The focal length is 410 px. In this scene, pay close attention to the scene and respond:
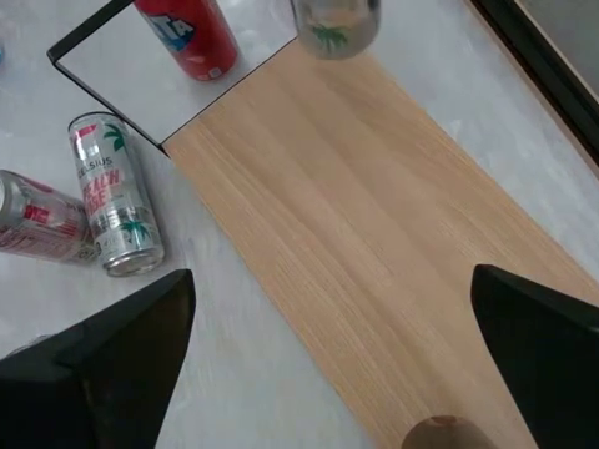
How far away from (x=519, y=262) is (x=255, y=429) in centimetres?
25.8

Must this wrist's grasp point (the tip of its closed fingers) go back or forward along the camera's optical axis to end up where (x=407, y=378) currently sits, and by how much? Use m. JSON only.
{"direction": "forward", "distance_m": 0.191}

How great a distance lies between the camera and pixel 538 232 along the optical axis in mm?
313

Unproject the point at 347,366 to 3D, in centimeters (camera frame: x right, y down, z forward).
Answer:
(3.7, 10.8, 31.0)

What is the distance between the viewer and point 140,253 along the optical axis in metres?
0.359

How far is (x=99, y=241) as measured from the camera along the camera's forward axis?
1.192 feet

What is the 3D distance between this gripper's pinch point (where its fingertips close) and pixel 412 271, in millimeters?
226

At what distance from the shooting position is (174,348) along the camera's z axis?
0.091 metres

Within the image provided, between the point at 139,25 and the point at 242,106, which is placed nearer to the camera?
the point at 242,106

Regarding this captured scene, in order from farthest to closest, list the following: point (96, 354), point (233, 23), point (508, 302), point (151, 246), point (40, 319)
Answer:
point (233, 23) > point (40, 319) > point (151, 246) > point (508, 302) > point (96, 354)

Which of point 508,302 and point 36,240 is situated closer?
point 508,302

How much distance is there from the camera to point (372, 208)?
33.7 centimetres

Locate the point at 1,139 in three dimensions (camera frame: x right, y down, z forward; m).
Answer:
(-0.357, -0.102, 0.475)

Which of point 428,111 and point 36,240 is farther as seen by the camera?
point 428,111

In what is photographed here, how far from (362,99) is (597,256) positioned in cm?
23.8

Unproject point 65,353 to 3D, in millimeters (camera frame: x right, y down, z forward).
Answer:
(-36, 20, 61)

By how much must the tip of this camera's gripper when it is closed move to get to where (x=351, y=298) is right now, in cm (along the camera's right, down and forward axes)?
(3.2, 4.0, 21.4)

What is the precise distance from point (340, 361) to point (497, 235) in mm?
156

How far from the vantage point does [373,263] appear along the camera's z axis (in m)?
0.327

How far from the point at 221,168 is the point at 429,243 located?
0.629 feet

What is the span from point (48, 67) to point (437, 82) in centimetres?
45.6

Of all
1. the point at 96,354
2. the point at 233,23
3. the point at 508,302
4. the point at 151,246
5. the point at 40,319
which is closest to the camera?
the point at 96,354

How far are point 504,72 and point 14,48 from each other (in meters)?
0.577

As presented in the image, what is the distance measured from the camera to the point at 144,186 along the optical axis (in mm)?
392

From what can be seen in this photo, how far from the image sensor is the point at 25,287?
1.397 ft

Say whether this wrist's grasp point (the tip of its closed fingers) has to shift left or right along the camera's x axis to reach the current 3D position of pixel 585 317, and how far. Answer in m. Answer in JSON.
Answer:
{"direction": "right", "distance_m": 0.048}

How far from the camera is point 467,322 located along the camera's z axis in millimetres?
304
